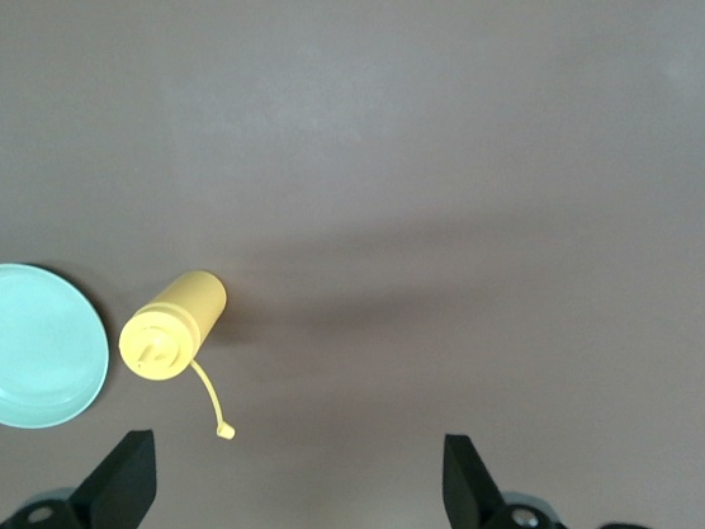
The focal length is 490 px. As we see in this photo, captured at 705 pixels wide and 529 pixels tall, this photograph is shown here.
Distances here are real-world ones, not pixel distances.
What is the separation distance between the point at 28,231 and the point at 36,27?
21.9 cm

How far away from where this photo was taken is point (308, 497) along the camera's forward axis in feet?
2.060

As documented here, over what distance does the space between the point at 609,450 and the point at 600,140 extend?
0.389 m

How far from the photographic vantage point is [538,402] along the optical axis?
613mm

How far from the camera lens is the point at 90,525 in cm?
11.1

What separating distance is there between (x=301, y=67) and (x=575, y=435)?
0.553 m

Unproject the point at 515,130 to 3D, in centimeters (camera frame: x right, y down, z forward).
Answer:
(17.9, -14.8, 54.4)

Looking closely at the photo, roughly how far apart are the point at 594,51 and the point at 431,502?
0.571 meters

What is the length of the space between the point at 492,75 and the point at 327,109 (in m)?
0.181

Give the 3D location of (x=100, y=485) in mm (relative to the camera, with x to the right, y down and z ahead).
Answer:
(-61, 54, 116)

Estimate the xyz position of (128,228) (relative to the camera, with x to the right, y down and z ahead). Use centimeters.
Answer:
(-25.4, -4.0, 54.7)

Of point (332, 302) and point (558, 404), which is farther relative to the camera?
point (558, 404)

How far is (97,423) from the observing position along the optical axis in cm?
59.4

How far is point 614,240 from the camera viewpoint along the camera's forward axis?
1.884 feet

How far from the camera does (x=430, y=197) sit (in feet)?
1.818

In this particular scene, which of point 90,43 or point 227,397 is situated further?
point 227,397

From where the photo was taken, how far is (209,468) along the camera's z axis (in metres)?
0.614

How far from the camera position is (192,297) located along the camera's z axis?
0.461 meters

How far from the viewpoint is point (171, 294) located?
1.481ft

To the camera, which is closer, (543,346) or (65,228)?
(65,228)

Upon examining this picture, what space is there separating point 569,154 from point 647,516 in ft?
1.612
